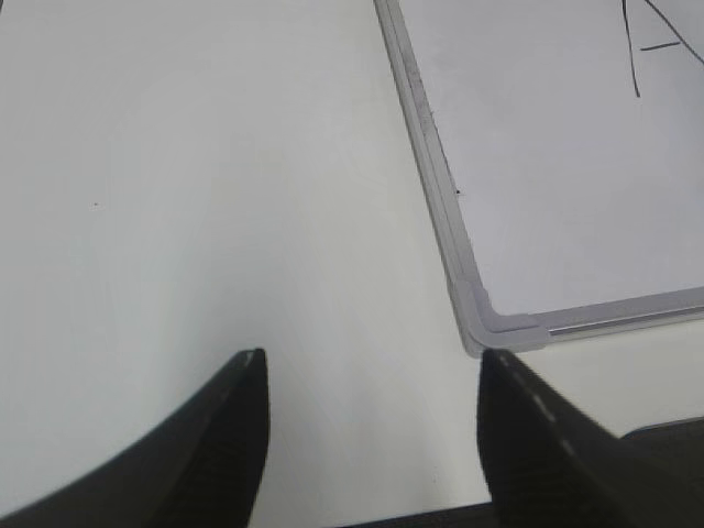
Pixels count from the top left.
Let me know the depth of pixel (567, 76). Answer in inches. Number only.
17.1
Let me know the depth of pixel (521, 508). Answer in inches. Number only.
3.6
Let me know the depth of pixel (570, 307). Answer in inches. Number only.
13.5
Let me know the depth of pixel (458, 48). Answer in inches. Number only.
17.9
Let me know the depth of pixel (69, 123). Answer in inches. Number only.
17.2
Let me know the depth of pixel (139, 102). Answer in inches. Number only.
17.5
